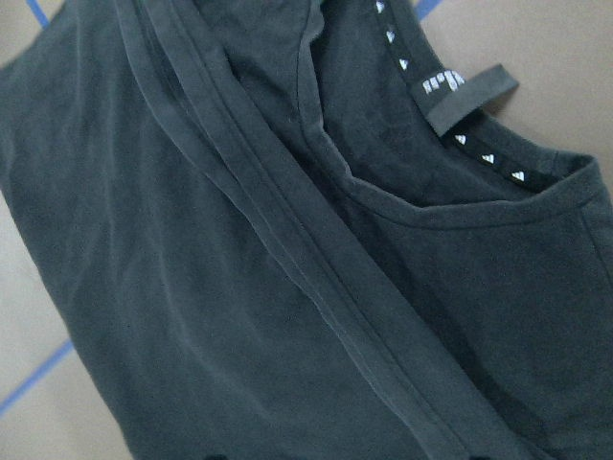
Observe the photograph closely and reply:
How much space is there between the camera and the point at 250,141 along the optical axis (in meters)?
0.320

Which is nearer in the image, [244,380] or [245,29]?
[245,29]

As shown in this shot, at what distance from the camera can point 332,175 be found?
29.4cm

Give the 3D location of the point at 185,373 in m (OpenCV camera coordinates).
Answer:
(-0.097, 0.115, 0.352)

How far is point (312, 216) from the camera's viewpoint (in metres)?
0.301

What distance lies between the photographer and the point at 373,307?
0.285m

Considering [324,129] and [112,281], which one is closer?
[324,129]

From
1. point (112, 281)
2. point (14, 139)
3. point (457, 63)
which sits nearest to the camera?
point (457, 63)

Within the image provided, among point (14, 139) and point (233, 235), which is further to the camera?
point (14, 139)

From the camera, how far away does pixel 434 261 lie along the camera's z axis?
26.8cm

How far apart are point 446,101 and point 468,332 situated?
136mm

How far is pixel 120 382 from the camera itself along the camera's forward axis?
0.381m

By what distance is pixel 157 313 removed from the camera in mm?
363

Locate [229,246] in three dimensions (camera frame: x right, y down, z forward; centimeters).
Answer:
(-5.9, 1.4, 33.2)

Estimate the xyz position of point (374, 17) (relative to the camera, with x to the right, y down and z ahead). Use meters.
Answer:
(0.041, -0.131, 0.275)

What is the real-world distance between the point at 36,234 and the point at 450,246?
1.232 ft

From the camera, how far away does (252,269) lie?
323 millimetres

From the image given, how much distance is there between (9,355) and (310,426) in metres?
0.334

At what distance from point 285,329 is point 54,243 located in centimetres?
24.6

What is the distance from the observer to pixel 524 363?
0.818 feet

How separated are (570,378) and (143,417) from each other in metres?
0.319

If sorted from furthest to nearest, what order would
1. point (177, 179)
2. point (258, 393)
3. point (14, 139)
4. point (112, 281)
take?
point (14, 139) > point (112, 281) > point (177, 179) > point (258, 393)
